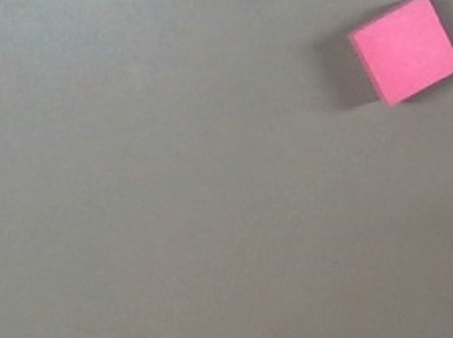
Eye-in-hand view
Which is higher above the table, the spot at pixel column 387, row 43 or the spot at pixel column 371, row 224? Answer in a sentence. The one that's higher is the spot at pixel column 387, row 43.
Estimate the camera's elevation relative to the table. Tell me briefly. The lens's height over the table is 62.8 centimeters.
